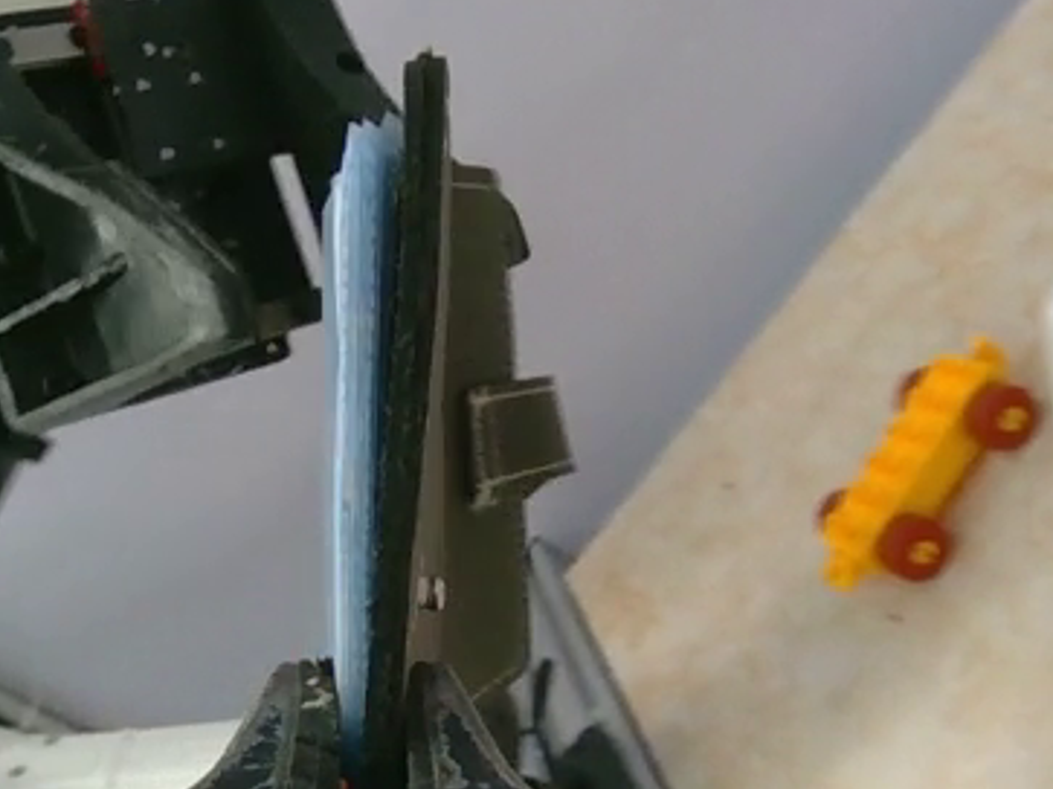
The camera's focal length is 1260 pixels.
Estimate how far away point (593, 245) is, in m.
0.767
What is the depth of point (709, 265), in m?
0.780
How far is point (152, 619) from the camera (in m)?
0.837
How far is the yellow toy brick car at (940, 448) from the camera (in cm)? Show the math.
Real span: about 11.4 cm
Opposite edges: (847, 587), (1003, 356)
Span in pixels = sqrt((1003 - 847)^2 + (587 - 356)^2) = 279 px
Depth = focal length * real span / span in pixels = 1260 * 11.4 / 279 = 51.5 cm
